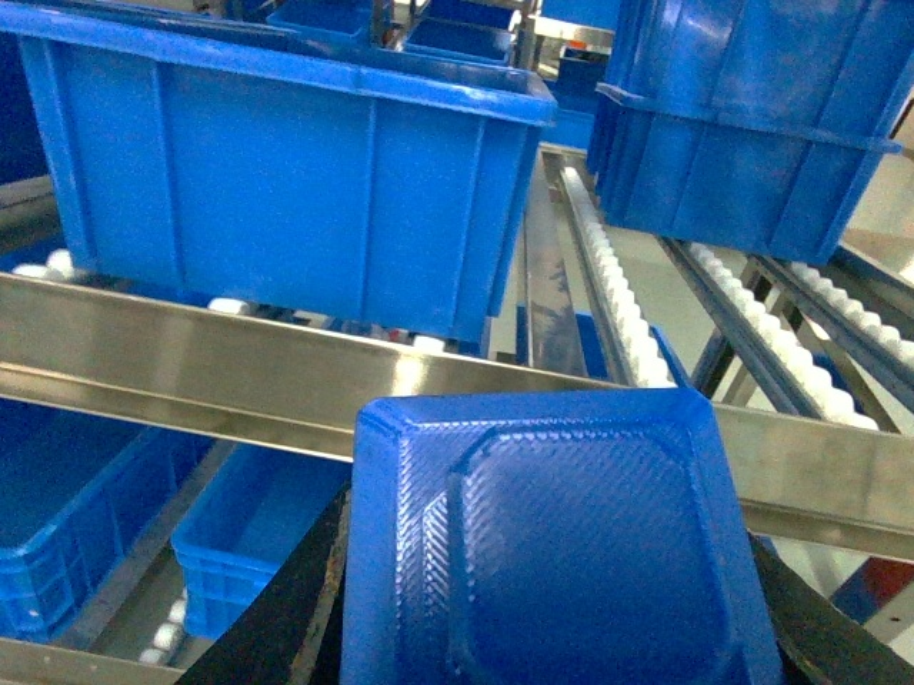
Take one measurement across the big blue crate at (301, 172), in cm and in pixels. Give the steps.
Real size ≈ 31.5 cm
Edge pixels: (41, 128), (521, 210)
Size in pixels = √((521 − 41)² + (210 − 128)²) = 487 px
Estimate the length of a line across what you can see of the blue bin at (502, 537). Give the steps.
Real size ≈ 4.5 cm
Edge pixels: (350, 537), (746, 537)
Size in pixels = 746 − 350 = 396 px
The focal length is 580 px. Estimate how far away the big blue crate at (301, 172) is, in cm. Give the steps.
Depth = focal length × real size ÷ size in pixels = 580 × 31.5 ÷ 487 = 37.5 cm
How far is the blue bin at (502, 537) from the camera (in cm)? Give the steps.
Depth = focal length × real size ÷ size in pixels = 580 × 4.5 ÷ 396 = 6.6 cm
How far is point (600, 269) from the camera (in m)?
0.677
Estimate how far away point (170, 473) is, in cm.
91.8
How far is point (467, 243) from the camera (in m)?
0.380
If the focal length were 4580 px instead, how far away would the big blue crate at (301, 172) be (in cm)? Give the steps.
Depth = focal length × real size ÷ size in pixels = 4580 × 31.5 ÷ 487 = 296.2 cm
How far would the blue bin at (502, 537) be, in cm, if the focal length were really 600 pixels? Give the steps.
Depth = focal length × real size ÷ size in pixels = 600 × 4.5 ÷ 396 = 6.8 cm
